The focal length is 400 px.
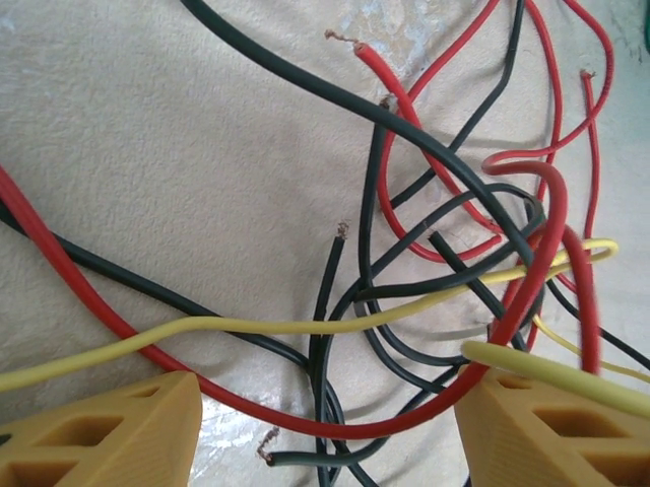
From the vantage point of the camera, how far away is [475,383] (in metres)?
0.081

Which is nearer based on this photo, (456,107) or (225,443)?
(225,443)

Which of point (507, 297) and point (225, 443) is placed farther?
point (507, 297)

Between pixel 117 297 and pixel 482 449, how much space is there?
8.4cm

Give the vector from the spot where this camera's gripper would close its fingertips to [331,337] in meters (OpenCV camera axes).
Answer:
(0.002, -0.006, 0.023)

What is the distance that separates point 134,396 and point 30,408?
0.022 meters

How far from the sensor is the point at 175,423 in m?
0.081

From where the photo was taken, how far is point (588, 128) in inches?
8.36

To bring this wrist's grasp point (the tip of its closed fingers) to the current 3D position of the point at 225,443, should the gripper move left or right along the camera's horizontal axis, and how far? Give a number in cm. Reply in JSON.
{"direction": "left", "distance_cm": 2.6}

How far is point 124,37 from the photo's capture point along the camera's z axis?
84mm

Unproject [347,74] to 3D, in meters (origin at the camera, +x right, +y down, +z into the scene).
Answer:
(0.008, -0.050, 0.119)

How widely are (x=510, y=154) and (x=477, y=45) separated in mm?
48

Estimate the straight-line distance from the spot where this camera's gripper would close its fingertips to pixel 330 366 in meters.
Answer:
0.032

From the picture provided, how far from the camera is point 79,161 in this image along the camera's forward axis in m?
0.081

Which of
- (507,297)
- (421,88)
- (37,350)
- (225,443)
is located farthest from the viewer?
(507,297)

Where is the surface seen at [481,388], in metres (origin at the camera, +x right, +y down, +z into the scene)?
(0.032, 0.030, 0.079)

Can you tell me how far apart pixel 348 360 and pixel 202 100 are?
0.089 meters

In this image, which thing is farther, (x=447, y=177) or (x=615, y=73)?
(x=615, y=73)

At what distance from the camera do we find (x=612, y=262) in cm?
25.7

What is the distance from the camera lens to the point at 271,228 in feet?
0.356

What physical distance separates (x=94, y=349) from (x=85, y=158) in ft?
0.133

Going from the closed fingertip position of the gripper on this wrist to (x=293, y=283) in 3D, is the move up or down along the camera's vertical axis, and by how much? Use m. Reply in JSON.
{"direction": "up", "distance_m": 0.022}

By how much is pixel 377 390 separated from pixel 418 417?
5.5cm

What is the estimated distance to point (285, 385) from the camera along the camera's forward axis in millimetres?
116

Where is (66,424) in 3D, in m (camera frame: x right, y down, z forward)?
(-0.045, 0.033, 0.070)

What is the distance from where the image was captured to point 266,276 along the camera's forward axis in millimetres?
109

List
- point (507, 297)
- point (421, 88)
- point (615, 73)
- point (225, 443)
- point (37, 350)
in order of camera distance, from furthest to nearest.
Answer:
point (615, 73) → point (507, 297) → point (421, 88) → point (225, 443) → point (37, 350)
